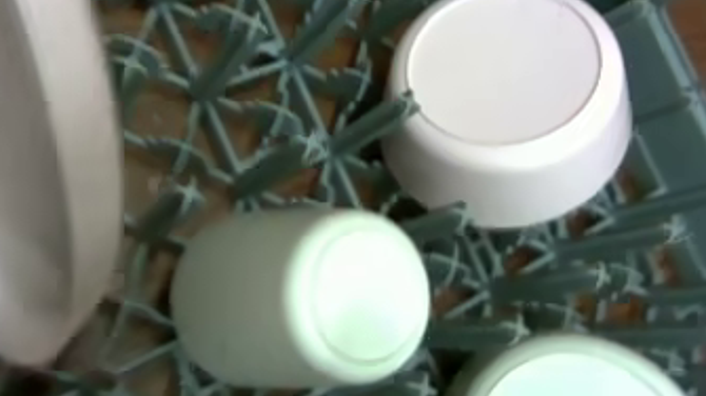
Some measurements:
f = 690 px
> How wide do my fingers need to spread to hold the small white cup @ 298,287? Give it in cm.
6.0 centimetres
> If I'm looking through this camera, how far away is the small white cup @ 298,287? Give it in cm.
21.4 centimetres
